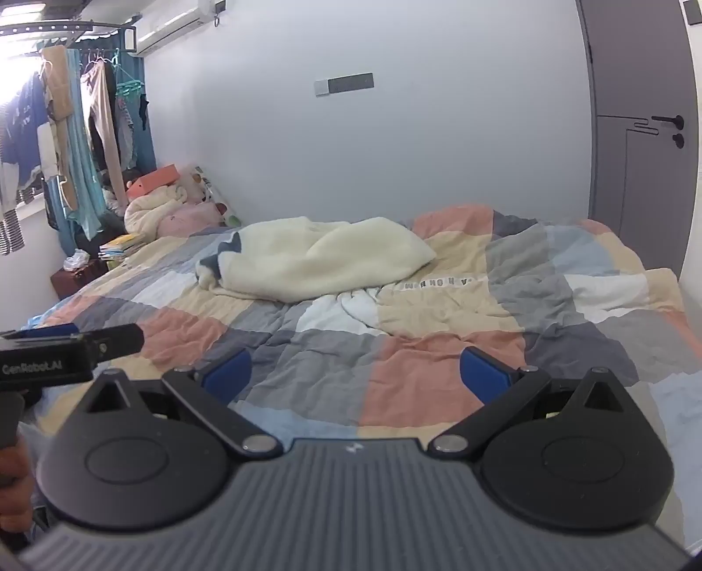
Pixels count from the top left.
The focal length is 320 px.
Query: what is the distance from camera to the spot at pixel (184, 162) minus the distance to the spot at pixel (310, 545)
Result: About 6.7 ft.
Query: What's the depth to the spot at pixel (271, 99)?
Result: About 5.7 ft.
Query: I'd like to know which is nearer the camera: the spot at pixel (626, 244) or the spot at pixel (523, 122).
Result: The spot at pixel (626, 244).
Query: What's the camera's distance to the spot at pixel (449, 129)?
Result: About 5.3 ft.
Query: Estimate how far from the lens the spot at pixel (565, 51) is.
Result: About 4.0 ft.
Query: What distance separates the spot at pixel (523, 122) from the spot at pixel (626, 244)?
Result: About 2.8 ft.
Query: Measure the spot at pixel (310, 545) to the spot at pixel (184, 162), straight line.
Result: About 8.3 ft.
